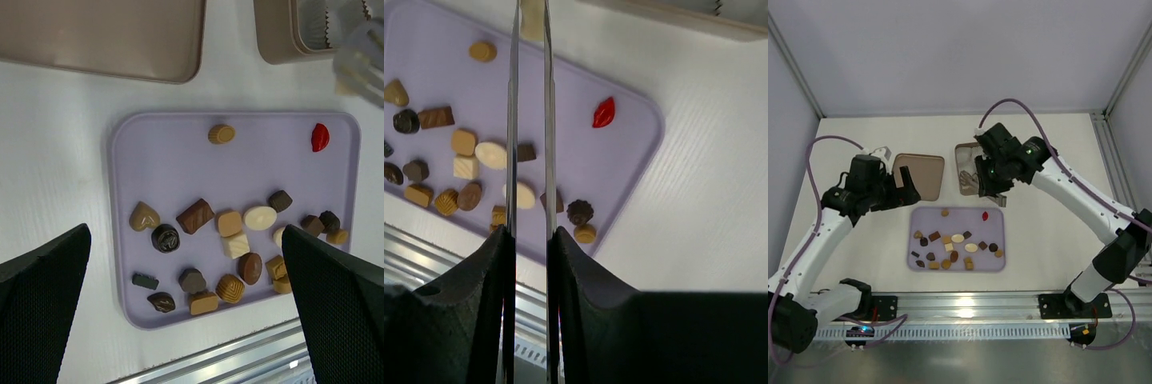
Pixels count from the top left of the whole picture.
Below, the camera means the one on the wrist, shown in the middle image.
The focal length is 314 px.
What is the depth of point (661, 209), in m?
0.334
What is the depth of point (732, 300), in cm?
3.4
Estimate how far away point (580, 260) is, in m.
0.102
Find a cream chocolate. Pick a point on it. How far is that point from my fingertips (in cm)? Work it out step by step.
Where the fingertips would meet: at (531, 229), depth ≈ 14.9 cm
Cream chocolate: at (532, 19), depth ≈ 18.8 cm
Forward = object depth - fingertip depth = 18.8 - 14.9 = 3.9 cm
Right of the fingertips ≈ 0.0 cm
Down from the fingertips ≈ -12.2 cm
Total distance = √(forward² + right² + down²) = √(3.9² + 0.0² + (-12.2)²) = 12.8 cm
